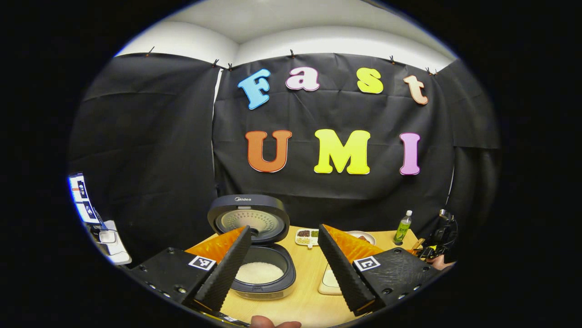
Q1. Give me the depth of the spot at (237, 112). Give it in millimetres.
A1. The camera is 967 mm from the spot at (237, 112).

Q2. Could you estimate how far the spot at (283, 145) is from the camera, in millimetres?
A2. I'd say 904 mm.

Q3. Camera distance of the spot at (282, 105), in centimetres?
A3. Roughly 88.4 cm.

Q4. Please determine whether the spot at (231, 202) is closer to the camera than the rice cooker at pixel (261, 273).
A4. yes

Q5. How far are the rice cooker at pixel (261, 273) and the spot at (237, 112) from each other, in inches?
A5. That's roughly 43.3 in.

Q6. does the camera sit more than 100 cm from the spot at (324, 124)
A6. no

